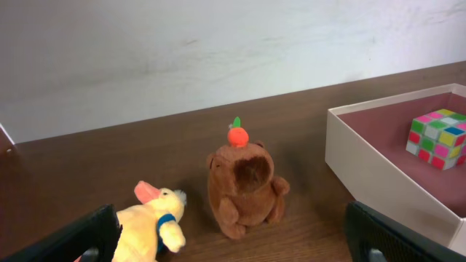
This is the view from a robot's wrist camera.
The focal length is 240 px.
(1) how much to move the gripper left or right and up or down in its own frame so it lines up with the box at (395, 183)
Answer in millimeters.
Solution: right 155mm, down 70mm
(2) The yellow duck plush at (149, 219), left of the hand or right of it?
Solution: left
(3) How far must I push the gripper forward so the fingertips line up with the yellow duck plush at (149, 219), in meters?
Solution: 0.12m
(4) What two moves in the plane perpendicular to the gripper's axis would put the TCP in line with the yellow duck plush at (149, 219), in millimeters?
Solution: left 93mm, down 130mm
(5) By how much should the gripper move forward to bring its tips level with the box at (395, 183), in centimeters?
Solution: 11cm
